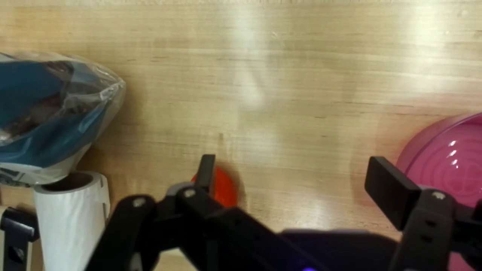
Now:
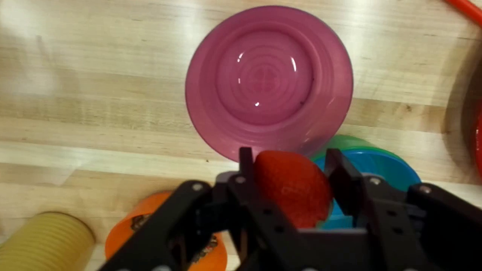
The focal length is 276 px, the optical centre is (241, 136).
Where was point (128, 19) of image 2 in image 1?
[311, 117]
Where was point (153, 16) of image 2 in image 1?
[339, 113]
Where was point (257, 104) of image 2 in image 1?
hidden
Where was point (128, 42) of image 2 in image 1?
[308, 138]
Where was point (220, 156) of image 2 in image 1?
hidden
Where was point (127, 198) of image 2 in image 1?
out of view
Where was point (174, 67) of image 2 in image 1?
[354, 162]
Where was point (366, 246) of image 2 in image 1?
on the gripper
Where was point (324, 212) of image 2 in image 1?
moved
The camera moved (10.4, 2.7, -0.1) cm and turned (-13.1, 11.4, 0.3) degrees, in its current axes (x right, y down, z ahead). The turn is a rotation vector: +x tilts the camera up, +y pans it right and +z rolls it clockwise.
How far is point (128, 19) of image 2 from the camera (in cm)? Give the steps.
Match in image 1: (311, 117)
Lens distortion: small
Without the rotation = (311, 117) rotated by (13.1, -11.4, -0.3) degrees = (256, 53)
Disparity in x = 256 − 128 = 128 px
Pixels from centre = 256 − 241 = 15 px
Depth = (focal length × move right − pixels from centre × move ahead) ÷ disparity = (276 × 10.4 − 15 × (-0.1)) ÷ 128 = (2870.4 − (-1.5)) ÷ 128 = 2871.9 ÷ 128 = 22.4 cm
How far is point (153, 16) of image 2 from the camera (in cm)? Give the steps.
Match in image 1: (339, 113)
Lens distortion: small
Without the rotation = (339, 113) rotated by (13.1, -11.4, -0.3) degrees = (283, 49)
Disparity in x = 283 − 153 = 130 px
Pixels from centre = 283 − 241 = 42 px
Depth = (focal length × move right − pixels from centre × move ahead) ÷ disparity = (276 × 10.4 − 42 × (-0.1)) ÷ 130 = (2870.4 − (-4.2)) ÷ 130 = 2874.6 ÷ 130 = 22.1 cm
